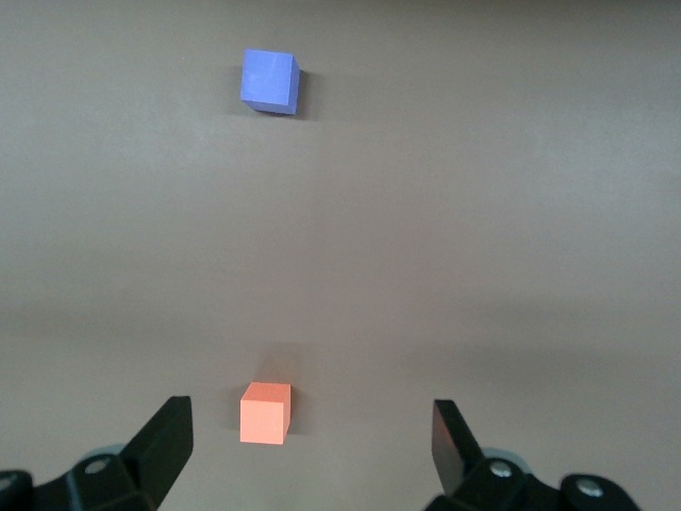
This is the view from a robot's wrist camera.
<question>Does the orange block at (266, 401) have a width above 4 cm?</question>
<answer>Yes</answer>
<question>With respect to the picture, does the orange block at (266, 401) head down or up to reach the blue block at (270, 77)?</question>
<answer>up</answer>
